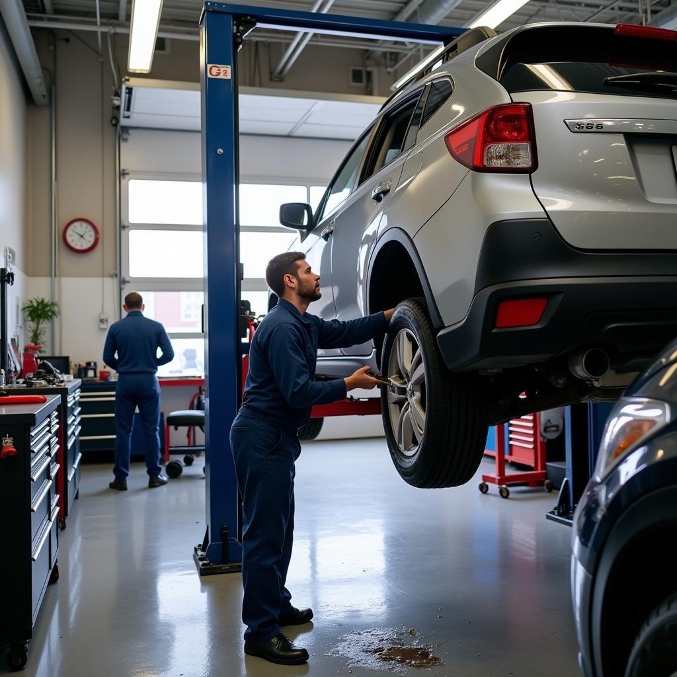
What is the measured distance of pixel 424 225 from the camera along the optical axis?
2.32 meters

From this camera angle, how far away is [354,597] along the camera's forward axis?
3.63m

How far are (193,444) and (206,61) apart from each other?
5778 millimetres

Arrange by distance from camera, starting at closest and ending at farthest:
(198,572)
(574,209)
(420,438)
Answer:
(574,209) → (420,438) → (198,572)

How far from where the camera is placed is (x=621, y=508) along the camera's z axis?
3.84 ft

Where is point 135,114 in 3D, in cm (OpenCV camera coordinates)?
(-243, -269, 887)

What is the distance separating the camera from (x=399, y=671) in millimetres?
2754

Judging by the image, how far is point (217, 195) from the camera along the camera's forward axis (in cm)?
411

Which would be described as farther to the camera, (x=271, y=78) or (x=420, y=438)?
(x=271, y=78)

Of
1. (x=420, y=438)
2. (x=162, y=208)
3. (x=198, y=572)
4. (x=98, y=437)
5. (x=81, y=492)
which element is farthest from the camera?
(x=162, y=208)

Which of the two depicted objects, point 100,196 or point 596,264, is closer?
point 596,264

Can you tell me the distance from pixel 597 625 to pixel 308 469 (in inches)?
256

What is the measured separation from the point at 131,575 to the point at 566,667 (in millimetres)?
2372

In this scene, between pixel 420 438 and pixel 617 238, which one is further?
pixel 420 438

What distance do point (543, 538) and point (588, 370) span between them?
299 cm

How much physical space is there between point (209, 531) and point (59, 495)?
112cm

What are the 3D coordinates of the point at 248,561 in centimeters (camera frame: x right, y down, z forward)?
(-36, 89, 294)

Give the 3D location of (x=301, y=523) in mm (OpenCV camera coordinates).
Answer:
(-265, 1317, 5246)

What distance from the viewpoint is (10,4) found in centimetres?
652

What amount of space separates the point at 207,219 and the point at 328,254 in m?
0.87

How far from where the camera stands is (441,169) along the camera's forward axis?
7.38ft

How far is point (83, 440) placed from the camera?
7867mm

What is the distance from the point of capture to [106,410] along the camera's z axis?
7.94 m
